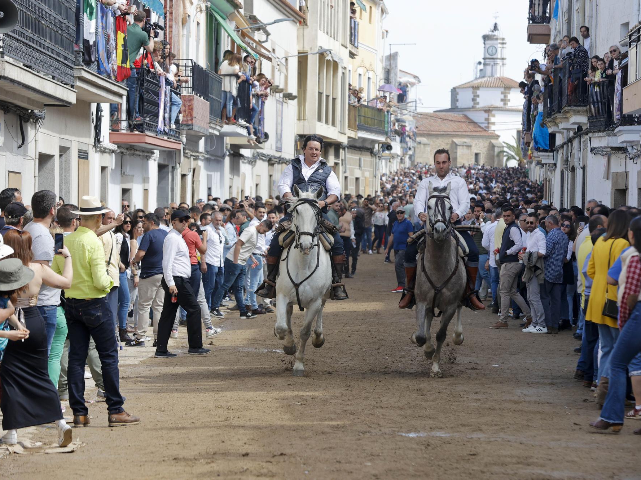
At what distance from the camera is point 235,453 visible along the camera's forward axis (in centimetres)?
716

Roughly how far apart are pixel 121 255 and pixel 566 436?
6.95 m

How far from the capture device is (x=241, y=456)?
7.05 meters

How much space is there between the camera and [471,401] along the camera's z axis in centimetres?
927

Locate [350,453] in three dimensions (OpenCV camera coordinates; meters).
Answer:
(0.21, 1.52, 7.10)

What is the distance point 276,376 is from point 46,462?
4168 mm

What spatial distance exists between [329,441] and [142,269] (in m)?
6.27

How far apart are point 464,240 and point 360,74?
1951 inches

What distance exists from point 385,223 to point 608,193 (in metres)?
10.1

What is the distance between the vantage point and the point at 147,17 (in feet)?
73.6

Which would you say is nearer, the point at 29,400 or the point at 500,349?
the point at 29,400

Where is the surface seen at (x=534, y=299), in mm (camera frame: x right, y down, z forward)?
(3315, 915, 15389)

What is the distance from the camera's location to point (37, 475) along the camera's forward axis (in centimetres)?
665

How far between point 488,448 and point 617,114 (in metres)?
16.3

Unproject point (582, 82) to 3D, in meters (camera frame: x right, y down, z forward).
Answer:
(6.78, -4.08, 25.68)

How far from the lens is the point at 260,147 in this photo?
110 ft

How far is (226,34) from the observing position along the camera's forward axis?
30.6 metres

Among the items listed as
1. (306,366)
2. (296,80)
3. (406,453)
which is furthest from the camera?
(296,80)

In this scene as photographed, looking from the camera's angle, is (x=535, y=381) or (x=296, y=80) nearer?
(x=535, y=381)

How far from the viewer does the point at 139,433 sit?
793 centimetres

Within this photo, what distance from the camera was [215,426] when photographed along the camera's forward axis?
26.7ft

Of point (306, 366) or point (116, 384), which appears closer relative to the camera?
point (116, 384)

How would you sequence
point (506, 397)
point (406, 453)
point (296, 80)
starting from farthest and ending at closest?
point (296, 80) → point (506, 397) → point (406, 453)
